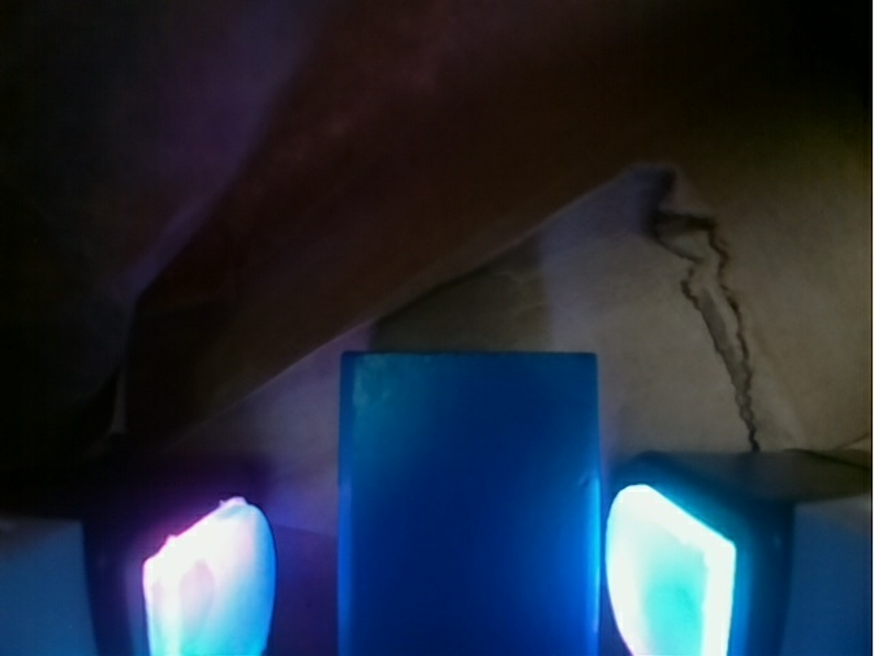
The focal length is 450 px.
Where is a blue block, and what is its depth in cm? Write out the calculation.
Pixel: (471, 457)
Opposite edges: (340, 504), (598, 504)
Size in pixels = 598 - 340 = 258 px
True size ≈ 2.9 cm
Depth = focal length · true size / size in pixels = 450 · 2.9 / 258 = 5.1 cm
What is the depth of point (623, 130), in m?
0.07
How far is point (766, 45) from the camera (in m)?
0.07
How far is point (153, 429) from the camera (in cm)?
7.4
